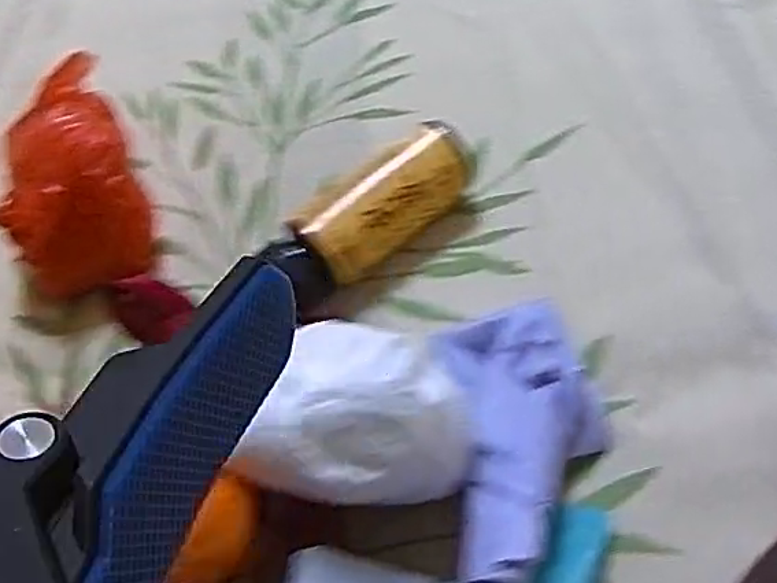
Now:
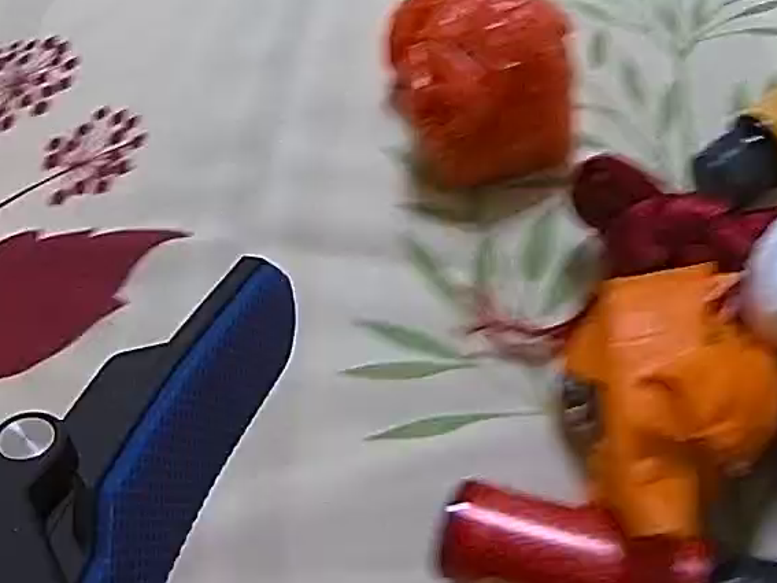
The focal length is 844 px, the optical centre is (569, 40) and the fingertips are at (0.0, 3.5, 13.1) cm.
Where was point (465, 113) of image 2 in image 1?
[32, 235]
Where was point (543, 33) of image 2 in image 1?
[91, 155]
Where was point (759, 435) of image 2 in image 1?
[216, 562]
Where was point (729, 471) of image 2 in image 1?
out of view
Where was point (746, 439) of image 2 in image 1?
[197, 566]
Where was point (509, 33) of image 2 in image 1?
[58, 158]
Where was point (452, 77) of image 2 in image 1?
[19, 202]
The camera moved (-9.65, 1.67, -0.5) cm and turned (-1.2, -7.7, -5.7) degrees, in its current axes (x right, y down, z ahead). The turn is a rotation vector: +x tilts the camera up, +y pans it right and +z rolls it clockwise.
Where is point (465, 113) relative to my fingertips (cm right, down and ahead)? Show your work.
Same point in image 1: (32, 235)
Lens distortion: too large to triangulate
Estimated depth ~ 21.4 cm
Right of the camera = (x - centre x) * depth / focal length = (465 - 569) * 21.4 / 844 = -2.6 cm
Down from the camera = (y - centre y) * depth / focal length = (113 - 40) * 21.4 / 844 = 1.9 cm
From the fingertips = (right, down, depth) - fingertips = (-2.6, 1.9, 21.4) - (0.0, 3.5, 13.1) = (-2.6, -1.6, 8.3) cm
Is that point where the fingertips would close? no
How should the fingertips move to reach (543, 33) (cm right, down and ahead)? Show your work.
Same point in image 1: (91, 155)
Lens distortion: too large to triangulate
Estimated depth ~ 22.0 cm
Right of the camera = (x - centre x) * depth / focal length = (543 - 569) * 22.0 / 844 = -0.7 cm
Down from the camera = (y - centre y) * depth / focal length = (33 - 40) * 22.0 / 844 = -0.2 cm
From the fingertips = (right, down, depth) - fingertips = (-0.7, -0.2, 22.0) - (0.0, 3.5, 13.1) = (-0.7, -3.7, 8.9) cm
Is that point where the fingertips would close? no
